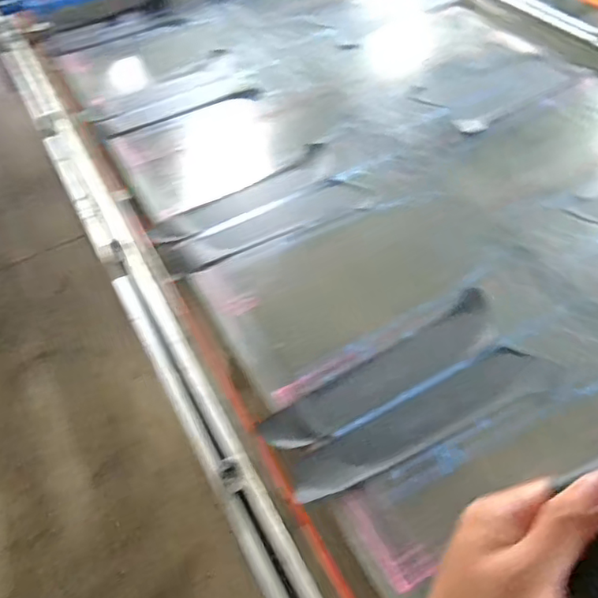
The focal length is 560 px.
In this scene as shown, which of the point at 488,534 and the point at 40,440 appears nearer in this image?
the point at 488,534

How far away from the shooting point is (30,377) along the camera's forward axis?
1805 millimetres

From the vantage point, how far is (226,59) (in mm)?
1525

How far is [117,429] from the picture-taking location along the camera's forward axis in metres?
1.657

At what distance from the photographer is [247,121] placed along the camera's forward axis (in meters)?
1.341

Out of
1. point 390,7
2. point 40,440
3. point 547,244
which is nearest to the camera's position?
point 547,244

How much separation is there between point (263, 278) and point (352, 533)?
18.04 inches

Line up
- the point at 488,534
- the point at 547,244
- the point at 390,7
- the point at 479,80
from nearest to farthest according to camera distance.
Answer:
the point at 488,534, the point at 547,244, the point at 479,80, the point at 390,7

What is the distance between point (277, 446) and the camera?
2.618ft

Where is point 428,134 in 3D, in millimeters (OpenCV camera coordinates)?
(282, -357, 1224)

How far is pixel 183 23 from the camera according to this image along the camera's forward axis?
1728mm

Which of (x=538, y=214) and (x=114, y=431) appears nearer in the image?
(x=538, y=214)

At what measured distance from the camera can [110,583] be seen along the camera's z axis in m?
1.373

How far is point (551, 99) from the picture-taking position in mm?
1241

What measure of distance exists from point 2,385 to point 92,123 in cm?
92.8

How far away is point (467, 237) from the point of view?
1029 mm

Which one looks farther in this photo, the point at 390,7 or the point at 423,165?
the point at 390,7

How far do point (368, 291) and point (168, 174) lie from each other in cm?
53.1

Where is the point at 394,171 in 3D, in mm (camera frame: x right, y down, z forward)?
(200, -265, 1173)

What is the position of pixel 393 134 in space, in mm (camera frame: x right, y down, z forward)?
(206, -359, 1230)

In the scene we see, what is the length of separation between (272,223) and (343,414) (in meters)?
0.454

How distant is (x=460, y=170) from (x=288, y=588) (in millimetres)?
845

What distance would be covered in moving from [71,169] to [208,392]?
2.189ft
